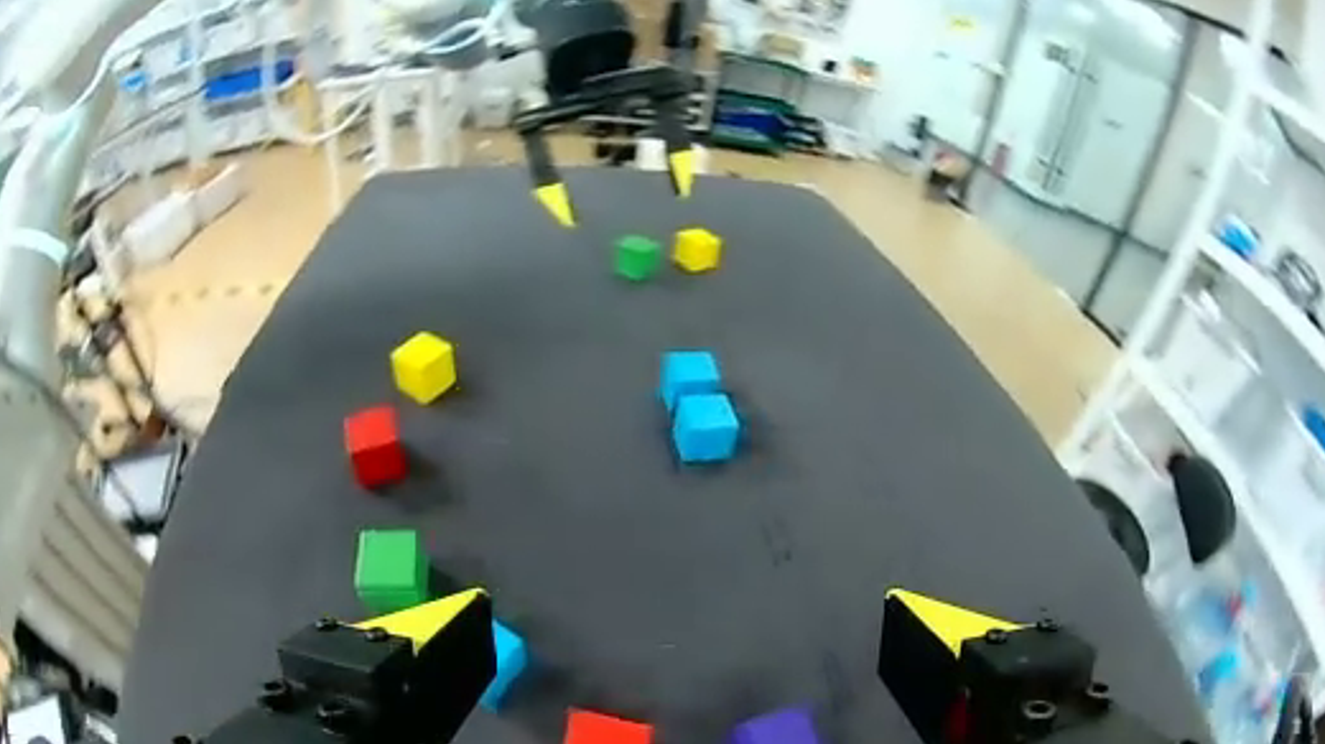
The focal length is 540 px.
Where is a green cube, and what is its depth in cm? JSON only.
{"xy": [393, 569], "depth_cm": 20.4}
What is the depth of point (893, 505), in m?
0.330
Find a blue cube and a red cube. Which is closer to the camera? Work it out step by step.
Blue cube: at (704, 421), depth: about 31.7 cm
Red cube: at (375, 452), depth: about 25.3 cm
Depths: 25.3 < 31.7
Closer to the camera: red cube
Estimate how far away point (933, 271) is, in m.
2.727
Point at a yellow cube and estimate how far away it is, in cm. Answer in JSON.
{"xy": [421, 365], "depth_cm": 30.6}
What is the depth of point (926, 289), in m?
2.521
